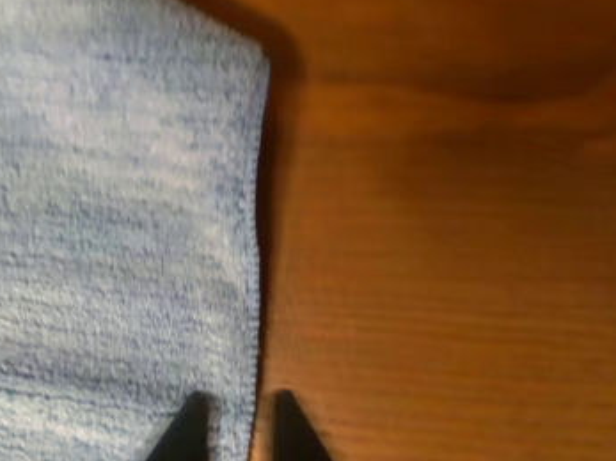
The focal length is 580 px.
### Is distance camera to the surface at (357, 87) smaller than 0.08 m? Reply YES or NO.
NO

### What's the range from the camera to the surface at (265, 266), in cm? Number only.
18

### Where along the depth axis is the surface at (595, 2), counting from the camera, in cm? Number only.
17

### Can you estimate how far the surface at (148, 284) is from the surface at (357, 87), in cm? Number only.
9

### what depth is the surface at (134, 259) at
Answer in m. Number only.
0.18

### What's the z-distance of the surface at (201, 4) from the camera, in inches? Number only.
7

